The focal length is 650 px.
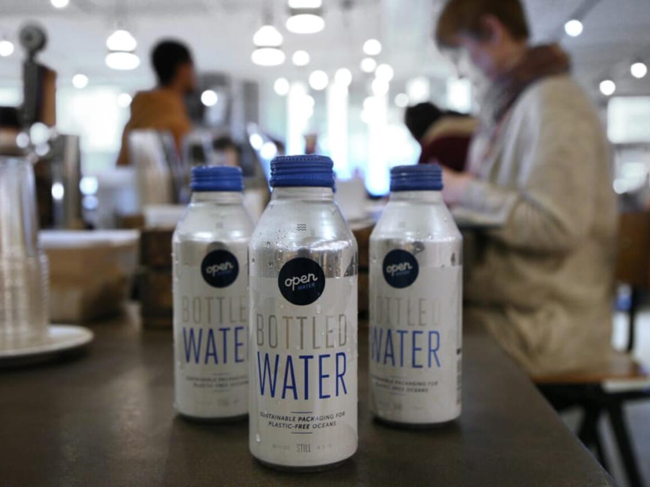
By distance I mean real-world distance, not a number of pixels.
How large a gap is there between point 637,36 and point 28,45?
2574mm

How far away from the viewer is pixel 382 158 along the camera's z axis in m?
10.3

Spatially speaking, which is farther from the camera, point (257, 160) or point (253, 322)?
point (257, 160)

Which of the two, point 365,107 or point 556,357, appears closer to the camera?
point 556,357

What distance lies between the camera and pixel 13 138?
6.09ft

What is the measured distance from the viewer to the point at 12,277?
96cm

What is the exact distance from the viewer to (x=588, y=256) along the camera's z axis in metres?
1.63

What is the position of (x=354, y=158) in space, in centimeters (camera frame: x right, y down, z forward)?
(48, -139, 1063)

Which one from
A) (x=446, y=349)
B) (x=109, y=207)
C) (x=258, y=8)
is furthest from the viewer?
(x=258, y=8)

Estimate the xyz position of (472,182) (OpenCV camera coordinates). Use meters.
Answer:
(0.36, -0.15, 1.57)

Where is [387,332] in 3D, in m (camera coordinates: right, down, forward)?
(0.06, 0.09, 0.62)

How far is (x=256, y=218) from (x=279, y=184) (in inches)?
32.6

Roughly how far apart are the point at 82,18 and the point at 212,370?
25.5 feet

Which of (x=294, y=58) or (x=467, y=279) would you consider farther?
(x=294, y=58)

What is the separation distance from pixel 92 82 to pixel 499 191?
388 inches

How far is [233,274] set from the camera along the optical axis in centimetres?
63

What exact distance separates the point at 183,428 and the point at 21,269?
49 cm

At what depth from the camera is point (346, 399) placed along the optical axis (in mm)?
521

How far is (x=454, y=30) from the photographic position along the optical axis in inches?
72.2

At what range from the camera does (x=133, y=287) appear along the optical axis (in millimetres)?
1868

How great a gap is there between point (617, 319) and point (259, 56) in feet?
13.0

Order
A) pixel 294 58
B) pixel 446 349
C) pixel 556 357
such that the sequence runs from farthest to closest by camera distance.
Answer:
pixel 294 58 → pixel 556 357 → pixel 446 349

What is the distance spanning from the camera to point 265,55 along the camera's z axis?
5.58 metres
